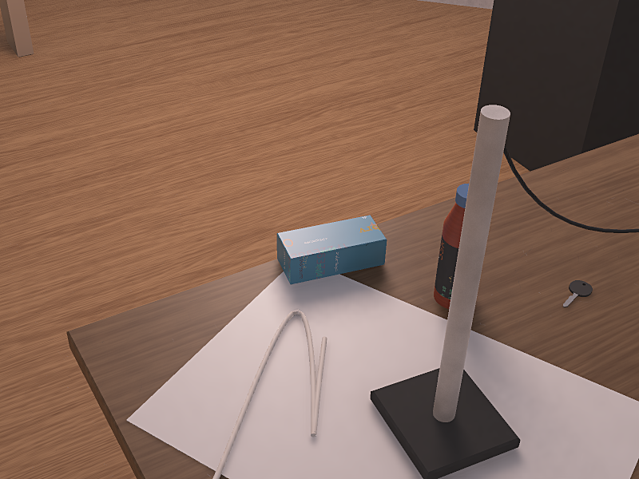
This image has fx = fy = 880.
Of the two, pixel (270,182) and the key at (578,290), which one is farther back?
pixel (270,182)
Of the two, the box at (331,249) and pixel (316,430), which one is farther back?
the box at (331,249)
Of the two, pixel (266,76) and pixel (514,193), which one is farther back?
pixel (266,76)
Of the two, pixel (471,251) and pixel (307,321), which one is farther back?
pixel (307,321)
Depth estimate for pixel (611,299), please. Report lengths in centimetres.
103.4 centimeters
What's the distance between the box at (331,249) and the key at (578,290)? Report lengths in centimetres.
29.8 centimeters
